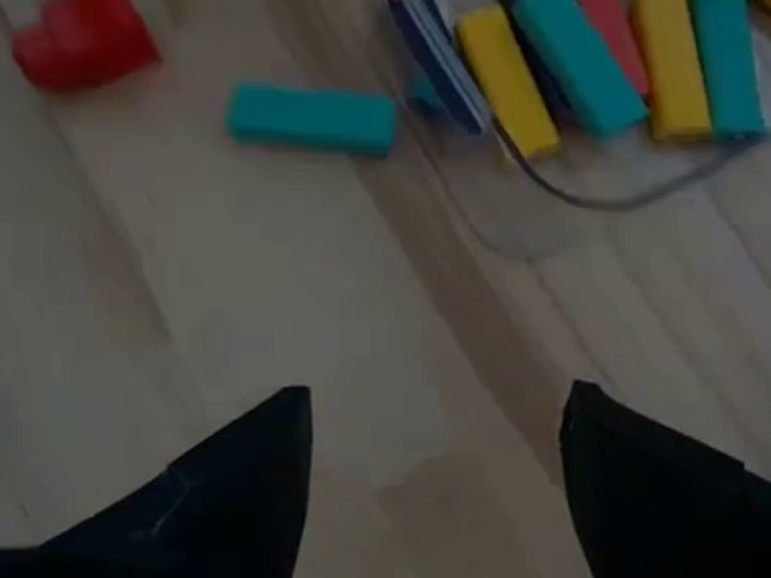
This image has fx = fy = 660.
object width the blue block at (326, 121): 2.6 cm.
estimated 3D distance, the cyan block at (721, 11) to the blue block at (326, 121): 19.7 cm.
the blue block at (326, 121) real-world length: 7.5 cm.
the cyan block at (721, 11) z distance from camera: 31.4 cm.
